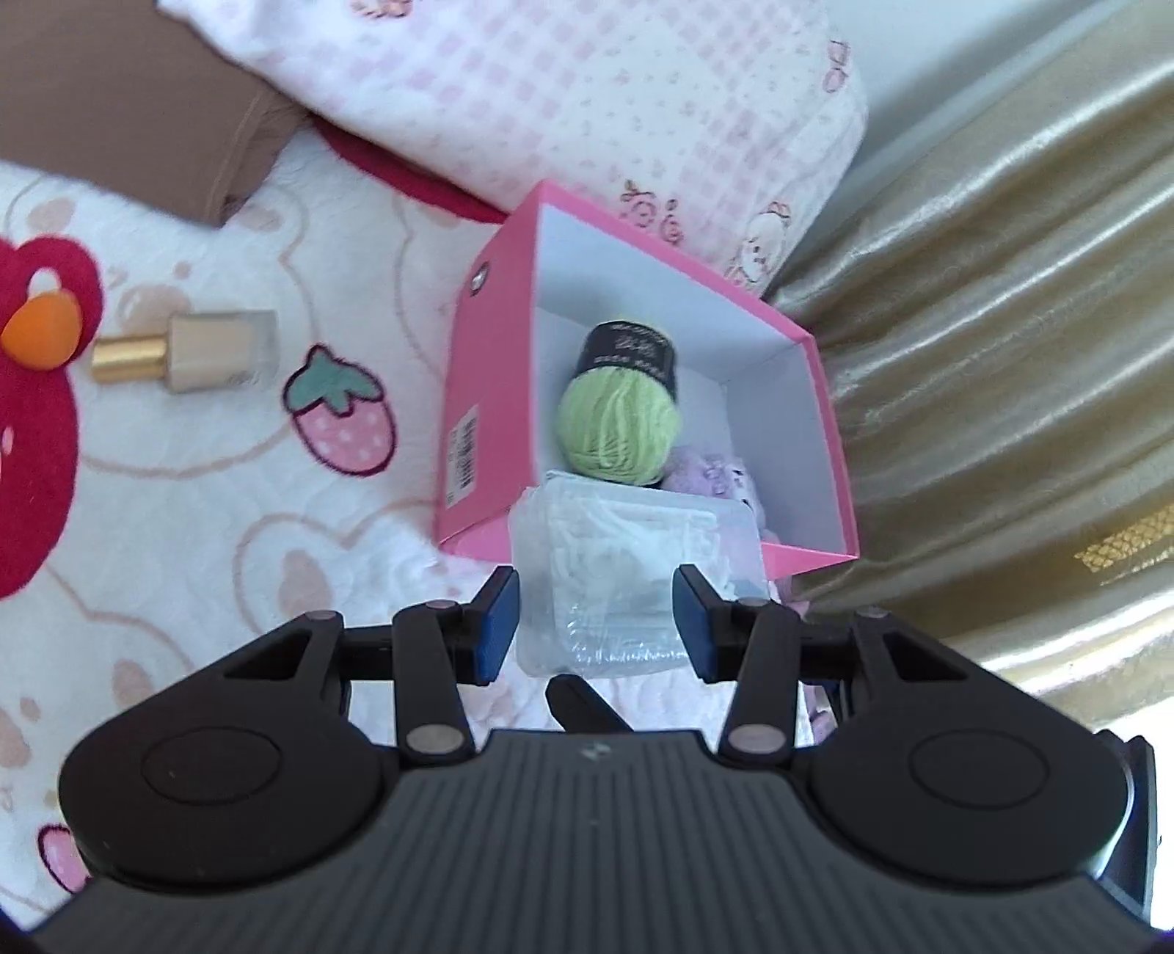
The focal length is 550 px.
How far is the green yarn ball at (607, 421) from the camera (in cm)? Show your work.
Actual span ≈ 7.8 cm
Opposite edges: (557, 409), (675, 439)
Span in the image = √((675 − 557)² + (439 − 409)²) = 122 px
Distance from the camera = focal length × actual span ÷ span in the image = 550 × 7.8 ÷ 122 = 35.2 cm
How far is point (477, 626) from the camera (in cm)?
10.9
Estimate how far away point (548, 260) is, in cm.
36.6
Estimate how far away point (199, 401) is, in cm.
23.9
